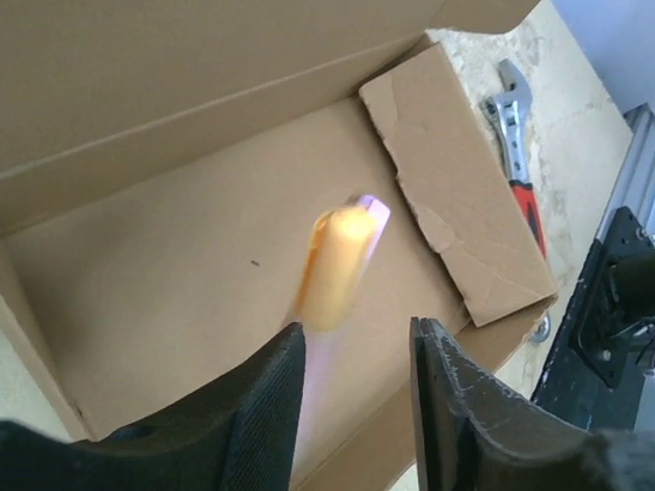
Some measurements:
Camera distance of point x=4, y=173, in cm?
18.6 cm.
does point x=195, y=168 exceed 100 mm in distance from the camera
Yes.
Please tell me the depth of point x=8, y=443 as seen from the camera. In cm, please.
3.9 cm.
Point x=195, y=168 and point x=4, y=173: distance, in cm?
10.7 cm.
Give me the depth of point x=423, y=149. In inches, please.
12.8 in.
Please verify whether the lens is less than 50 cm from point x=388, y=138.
Yes.
